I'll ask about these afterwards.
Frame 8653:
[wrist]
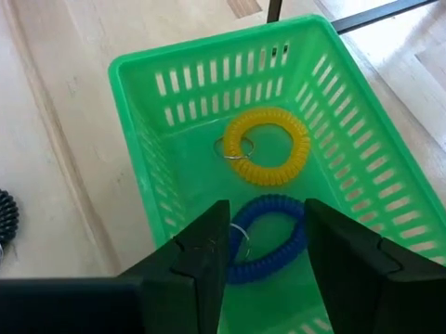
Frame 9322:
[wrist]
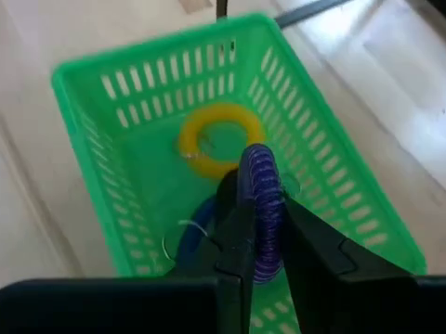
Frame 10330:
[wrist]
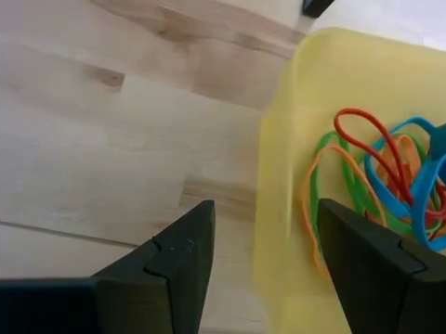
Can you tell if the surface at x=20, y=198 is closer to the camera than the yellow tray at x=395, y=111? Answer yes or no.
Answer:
yes
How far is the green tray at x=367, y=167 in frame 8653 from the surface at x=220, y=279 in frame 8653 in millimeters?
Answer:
Somewhere around 101 mm.
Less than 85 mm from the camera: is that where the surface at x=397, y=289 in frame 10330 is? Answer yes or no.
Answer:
yes
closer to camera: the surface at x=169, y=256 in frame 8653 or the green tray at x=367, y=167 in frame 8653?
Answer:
The surface at x=169, y=256 in frame 8653, it seems.
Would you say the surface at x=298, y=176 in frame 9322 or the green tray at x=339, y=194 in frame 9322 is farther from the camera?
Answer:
The surface at x=298, y=176 in frame 9322 is the farther one.
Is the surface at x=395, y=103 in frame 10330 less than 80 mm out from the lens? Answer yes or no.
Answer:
no
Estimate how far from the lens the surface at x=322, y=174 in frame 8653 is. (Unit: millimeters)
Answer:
Somewhere near 179 mm.
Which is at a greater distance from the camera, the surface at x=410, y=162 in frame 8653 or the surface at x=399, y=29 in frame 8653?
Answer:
The more distant is the surface at x=399, y=29 in frame 8653.
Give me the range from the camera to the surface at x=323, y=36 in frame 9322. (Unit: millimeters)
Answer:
Its depth is about 236 mm.
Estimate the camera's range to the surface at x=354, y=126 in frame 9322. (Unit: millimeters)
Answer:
Somewhere near 207 mm.
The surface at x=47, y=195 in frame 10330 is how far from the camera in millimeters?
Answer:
It's 155 mm away.
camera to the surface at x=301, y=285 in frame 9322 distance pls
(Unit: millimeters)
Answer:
Maybe 79 mm.
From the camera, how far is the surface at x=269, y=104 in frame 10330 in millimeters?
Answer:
Its depth is about 175 mm.
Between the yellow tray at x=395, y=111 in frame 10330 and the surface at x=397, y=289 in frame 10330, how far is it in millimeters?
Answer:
They're about 155 mm apart.
